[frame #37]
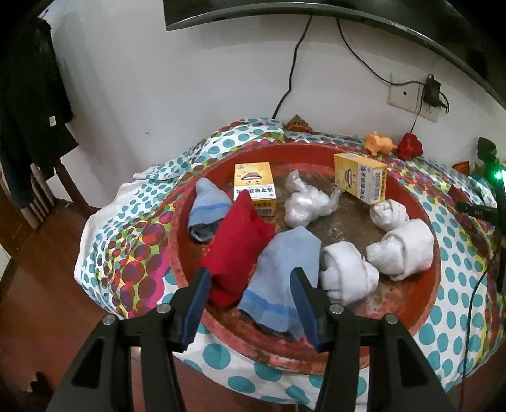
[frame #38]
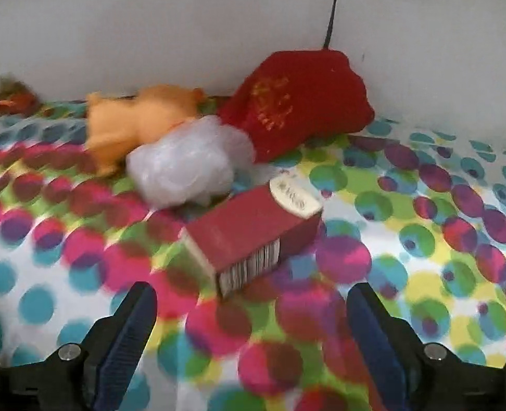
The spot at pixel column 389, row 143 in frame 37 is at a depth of thirty-three centimetres.
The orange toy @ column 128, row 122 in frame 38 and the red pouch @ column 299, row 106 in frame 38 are ten centimetres apart.
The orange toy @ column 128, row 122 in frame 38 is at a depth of seventeen centimetres.
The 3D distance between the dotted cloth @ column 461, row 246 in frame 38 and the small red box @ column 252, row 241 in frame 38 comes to thirteen centimetres.
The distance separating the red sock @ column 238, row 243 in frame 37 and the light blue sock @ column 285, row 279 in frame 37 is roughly five centimetres.
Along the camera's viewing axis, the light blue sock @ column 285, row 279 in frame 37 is fourteen centimetres out.
